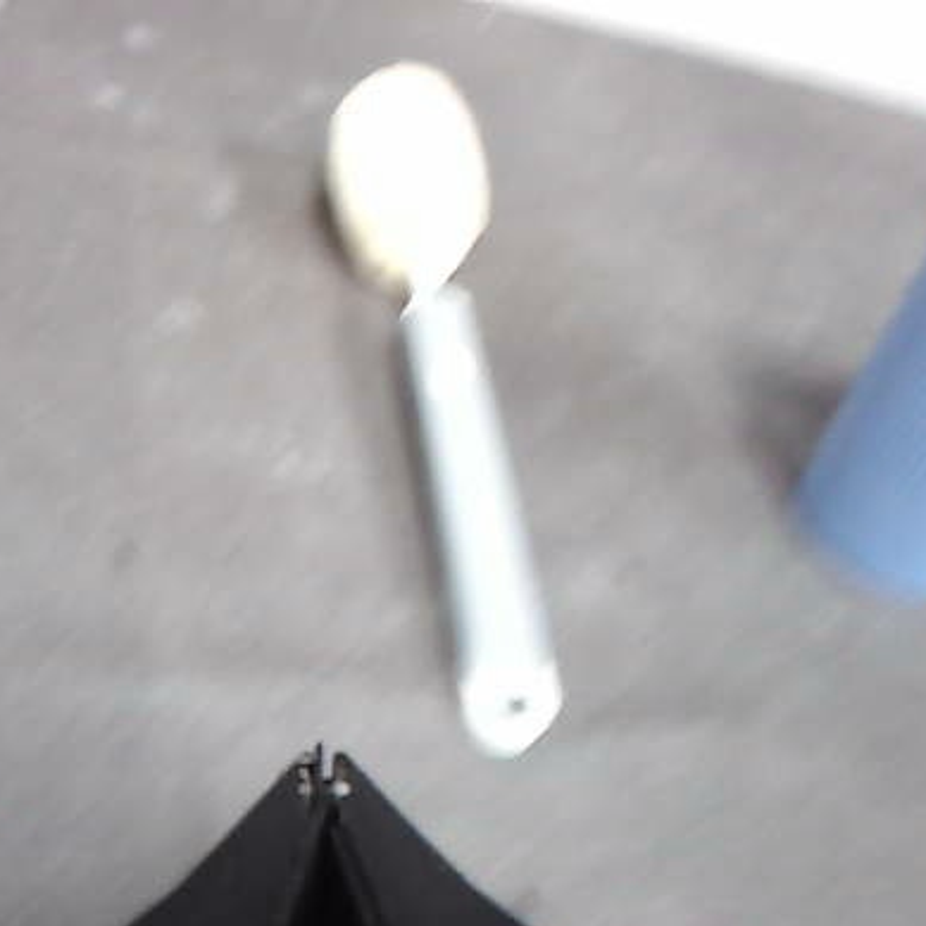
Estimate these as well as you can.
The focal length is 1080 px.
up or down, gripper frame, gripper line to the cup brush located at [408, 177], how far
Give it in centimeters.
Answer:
Up 6.9 centimetres.
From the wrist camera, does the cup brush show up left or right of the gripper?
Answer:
Right.
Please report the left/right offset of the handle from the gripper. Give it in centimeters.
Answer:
Right 4.3 centimetres.
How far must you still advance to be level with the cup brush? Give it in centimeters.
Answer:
28.2 centimetres.
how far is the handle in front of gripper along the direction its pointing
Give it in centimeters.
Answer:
11.5 centimetres.
